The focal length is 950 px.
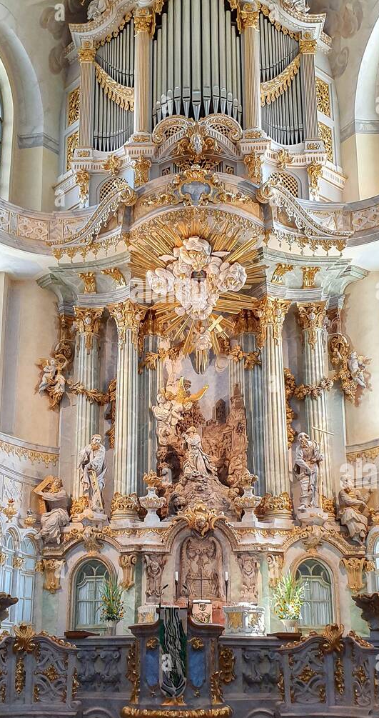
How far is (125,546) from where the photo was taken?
19845 millimetres

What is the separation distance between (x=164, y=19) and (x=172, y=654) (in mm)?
16418

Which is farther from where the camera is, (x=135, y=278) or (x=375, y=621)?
(x=135, y=278)

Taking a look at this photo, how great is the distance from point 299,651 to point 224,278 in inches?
424

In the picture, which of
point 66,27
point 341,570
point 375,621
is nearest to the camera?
point 375,621

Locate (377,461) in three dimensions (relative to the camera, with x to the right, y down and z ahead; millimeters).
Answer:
(4069, 2216, 20738)

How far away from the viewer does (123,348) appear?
71.0ft

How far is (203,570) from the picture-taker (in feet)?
65.2

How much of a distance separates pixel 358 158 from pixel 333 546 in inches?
361

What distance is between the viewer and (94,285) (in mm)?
22189

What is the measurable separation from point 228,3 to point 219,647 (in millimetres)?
16650

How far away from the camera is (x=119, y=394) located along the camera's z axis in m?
21.4

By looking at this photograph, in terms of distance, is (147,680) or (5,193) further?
(5,193)

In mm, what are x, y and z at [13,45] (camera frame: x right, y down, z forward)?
(-4270, -7590, 22698)

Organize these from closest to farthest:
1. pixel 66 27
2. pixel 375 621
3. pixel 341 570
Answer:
pixel 375 621, pixel 341 570, pixel 66 27

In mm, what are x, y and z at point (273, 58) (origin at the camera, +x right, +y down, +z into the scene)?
(2034, -7294, 22947)

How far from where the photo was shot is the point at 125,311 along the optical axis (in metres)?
21.9

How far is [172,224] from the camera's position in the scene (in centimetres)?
2066

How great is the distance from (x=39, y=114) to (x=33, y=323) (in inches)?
211

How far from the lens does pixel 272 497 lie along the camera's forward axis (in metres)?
20.4

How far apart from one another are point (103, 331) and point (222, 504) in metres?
5.19

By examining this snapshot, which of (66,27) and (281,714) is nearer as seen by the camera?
(281,714)

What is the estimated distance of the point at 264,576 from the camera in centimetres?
1985
